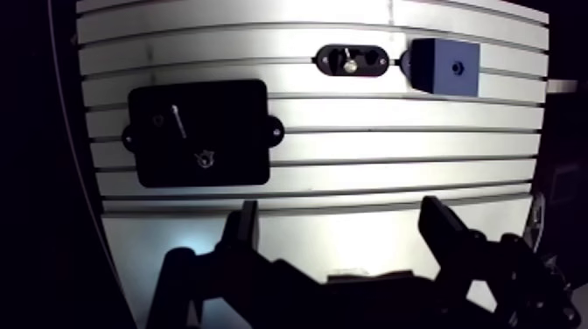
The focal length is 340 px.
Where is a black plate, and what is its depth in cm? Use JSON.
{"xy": [198, 133], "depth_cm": 46.7}
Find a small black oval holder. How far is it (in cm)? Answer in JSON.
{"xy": [328, 62], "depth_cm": 43.7}
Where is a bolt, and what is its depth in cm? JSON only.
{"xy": [349, 62], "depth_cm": 43.5}
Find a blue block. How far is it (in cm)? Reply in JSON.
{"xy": [438, 74], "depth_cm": 39.0}
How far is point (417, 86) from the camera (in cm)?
44.0
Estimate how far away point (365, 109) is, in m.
0.474
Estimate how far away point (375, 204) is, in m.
0.525
